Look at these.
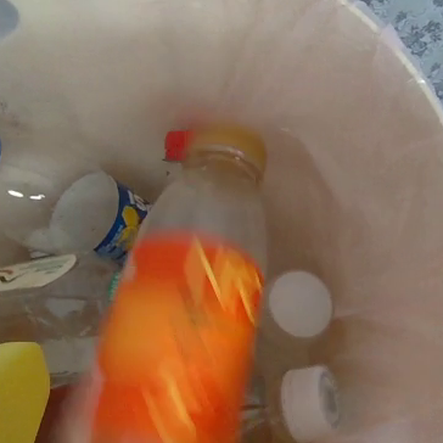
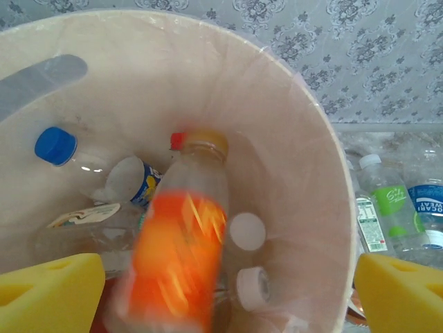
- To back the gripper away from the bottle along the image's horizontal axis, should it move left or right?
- Right
